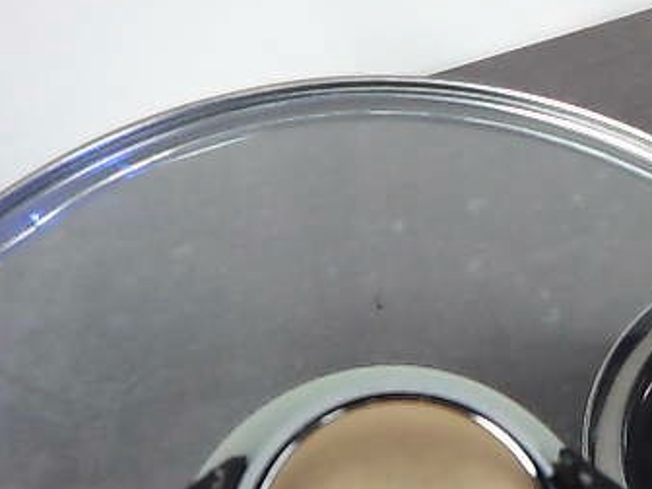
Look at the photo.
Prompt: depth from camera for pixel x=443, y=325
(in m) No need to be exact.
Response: Somewhere near 0.62 metres.

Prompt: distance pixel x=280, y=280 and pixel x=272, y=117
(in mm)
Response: 530 millimetres

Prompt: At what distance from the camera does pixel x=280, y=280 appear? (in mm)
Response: Pixel x=280, y=280 sits about 713 millimetres away.

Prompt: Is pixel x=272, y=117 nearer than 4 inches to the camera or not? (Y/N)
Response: N.

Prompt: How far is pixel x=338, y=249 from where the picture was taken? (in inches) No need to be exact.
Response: It's about 28 inches away.

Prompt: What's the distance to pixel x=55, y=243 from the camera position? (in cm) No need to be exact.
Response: Its depth is about 84 centimetres.

